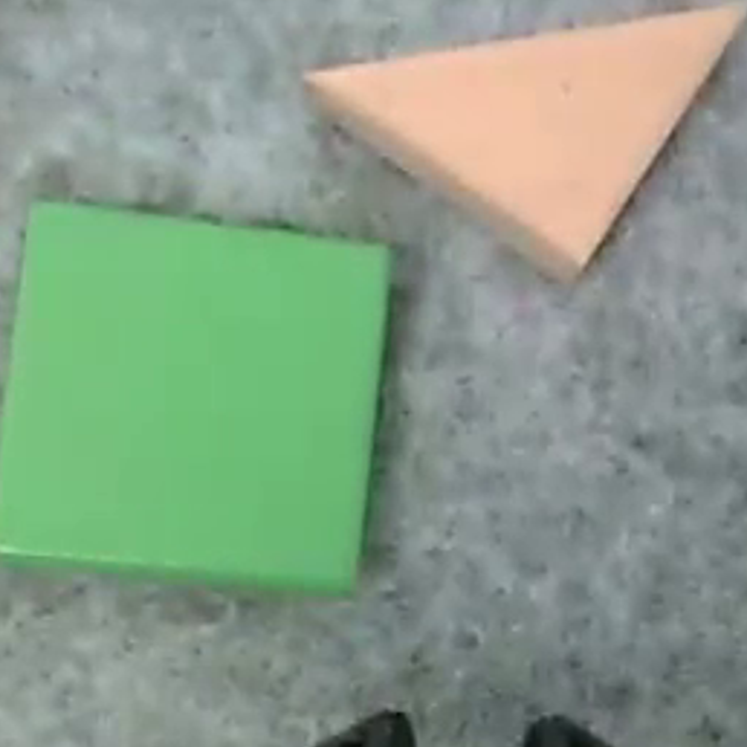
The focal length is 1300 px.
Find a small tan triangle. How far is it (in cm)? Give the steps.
Pixel: (545, 114)
Edge pixels: (525, 35), (563, 278)
Size in pixels = √((563 - 525)² + (278 - 35)²) = 246 px
Physical size ≈ 2.4 cm
Distance = focal length × physical size / size in pixels = 1300 × 2.4 / 246 = 12.7 cm
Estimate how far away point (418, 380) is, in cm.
13.4
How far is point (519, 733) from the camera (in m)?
0.132
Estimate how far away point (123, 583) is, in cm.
12.9
